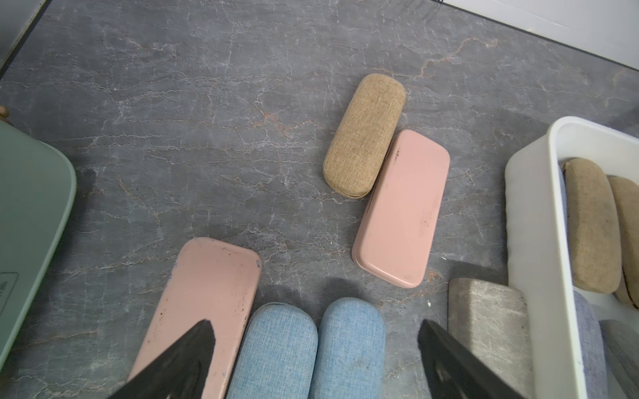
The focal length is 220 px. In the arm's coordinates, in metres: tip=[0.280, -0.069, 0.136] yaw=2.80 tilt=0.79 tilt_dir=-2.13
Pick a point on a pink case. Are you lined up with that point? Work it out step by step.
Pink case: at (393, 240)
Going straight down, the gripper lands at: (290, 297)
Error right in the picture ≈ 0.099 m
Error up in the picture ≈ 0.050 m
Picture right, in the arm's axes = (cos(yaw), sin(yaw)) = (cos(2.80), sin(2.80)) = (-0.942, 0.335)
Picture up, in the arm's axes = (-sin(yaw), cos(yaw)) = (-0.335, -0.942)
Move = error right × picture right + error up × picture up = 0.099 × (-0.942, 0.335) + 0.050 × (-0.335, -0.942) = (-0.110, -0.014) m
Goal = tip + move = (0.280, -0.069) + (-0.110, -0.014) = (0.170, -0.083) m
Distance to move = √((-0.110)² + (-0.014)²) = 0.111 m
Lined up (within 0.02 m)? 0.111 ≥ 0.02, so no
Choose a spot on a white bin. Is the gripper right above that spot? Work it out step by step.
White bin: at (575, 137)
Going straight down, the gripper lands at: (290, 297)
Error right in the picture ≈ 0.341 m
Error up in the picture ≈ 0.169 m
Picture right, in the arm's axes = (cos(yaw), sin(yaw)) = (cos(2.80), sin(2.80)) = (-0.942, 0.335)
Picture up, in the arm's axes = (-sin(yaw), cos(yaw)) = (-0.335, -0.942)
Move = error right × picture right + error up × picture up = 0.341 × (-0.942, 0.335) + 0.169 × (-0.335, -0.942) = (-0.378, -0.045) m
Goal = tip + move = (0.280, -0.069) + (-0.378, -0.045) = (-0.098, -0.114) m
Distance to move = √((-0.378)² + (-0.045)²) = 0.381 m
Lined up (within 0.02 m)? 0.381 ≥ 0.02, so no
